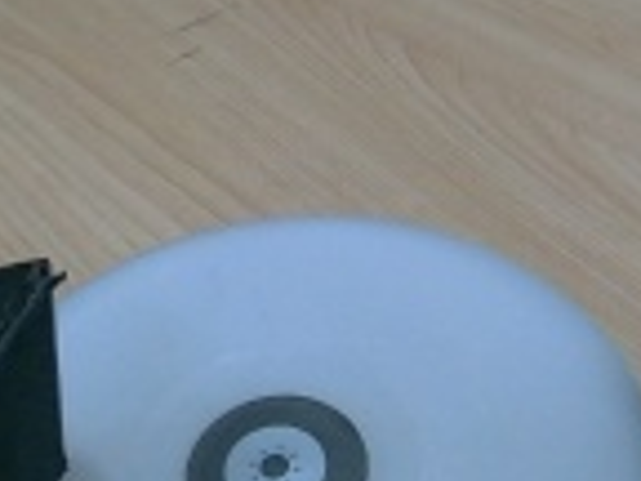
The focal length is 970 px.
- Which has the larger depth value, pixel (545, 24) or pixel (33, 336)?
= pixel (545, 24)
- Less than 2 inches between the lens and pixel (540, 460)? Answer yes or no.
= No.
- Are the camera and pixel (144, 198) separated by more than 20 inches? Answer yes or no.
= No.
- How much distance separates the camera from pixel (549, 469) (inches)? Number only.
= 4.0
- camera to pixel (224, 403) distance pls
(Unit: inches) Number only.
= 4.3
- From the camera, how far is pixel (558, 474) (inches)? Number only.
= 3.9
